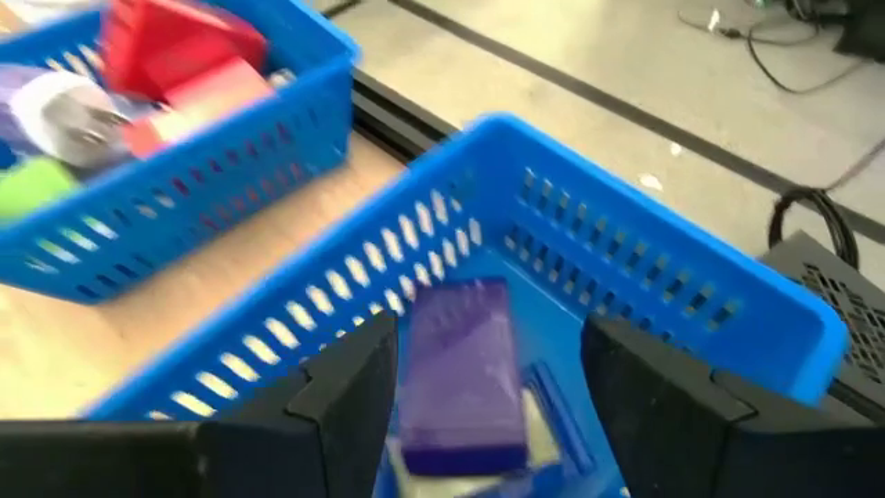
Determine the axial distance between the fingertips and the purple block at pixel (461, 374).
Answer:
12 mm
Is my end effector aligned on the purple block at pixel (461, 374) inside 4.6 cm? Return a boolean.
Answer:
True
